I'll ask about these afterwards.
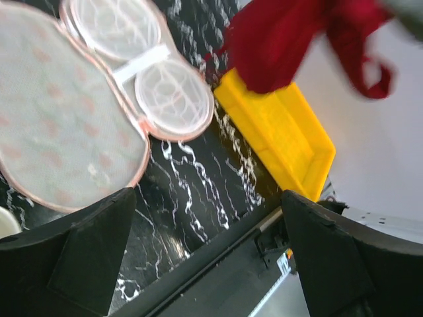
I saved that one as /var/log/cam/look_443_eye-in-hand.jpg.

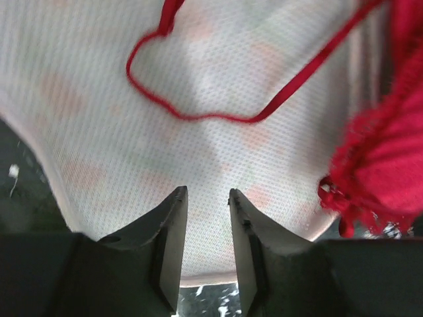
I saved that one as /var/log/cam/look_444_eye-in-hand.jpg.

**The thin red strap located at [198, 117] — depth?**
15.2 cm

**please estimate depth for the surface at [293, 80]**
15.1 cm

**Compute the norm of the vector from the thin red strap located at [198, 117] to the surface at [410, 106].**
10.7 cm

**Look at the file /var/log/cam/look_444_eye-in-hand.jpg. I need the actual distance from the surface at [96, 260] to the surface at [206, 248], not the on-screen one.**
16.3 cm

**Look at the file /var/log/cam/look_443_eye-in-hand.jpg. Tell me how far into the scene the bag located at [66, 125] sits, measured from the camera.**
36.5 cm

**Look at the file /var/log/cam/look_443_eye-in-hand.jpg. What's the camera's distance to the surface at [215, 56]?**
62.0 cm

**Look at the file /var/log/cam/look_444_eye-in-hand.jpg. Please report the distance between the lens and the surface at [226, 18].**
13.4 cm

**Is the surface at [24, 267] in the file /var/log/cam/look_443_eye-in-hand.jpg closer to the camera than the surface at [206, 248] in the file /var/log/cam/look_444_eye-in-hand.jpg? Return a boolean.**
True

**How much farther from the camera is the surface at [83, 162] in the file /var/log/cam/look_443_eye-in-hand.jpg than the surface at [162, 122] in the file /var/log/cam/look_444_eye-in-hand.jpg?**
21.9 cm

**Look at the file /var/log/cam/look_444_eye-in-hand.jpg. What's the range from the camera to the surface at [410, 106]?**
12.2 cm

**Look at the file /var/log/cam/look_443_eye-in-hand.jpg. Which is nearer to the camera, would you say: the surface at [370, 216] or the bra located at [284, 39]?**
The bra located at [284, 39]

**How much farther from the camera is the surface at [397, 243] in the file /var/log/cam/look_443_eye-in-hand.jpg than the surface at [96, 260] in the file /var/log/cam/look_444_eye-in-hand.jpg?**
3.3 cm

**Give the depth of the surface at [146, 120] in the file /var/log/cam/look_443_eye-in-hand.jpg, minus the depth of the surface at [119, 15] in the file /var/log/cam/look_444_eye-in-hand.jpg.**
30.5 cm

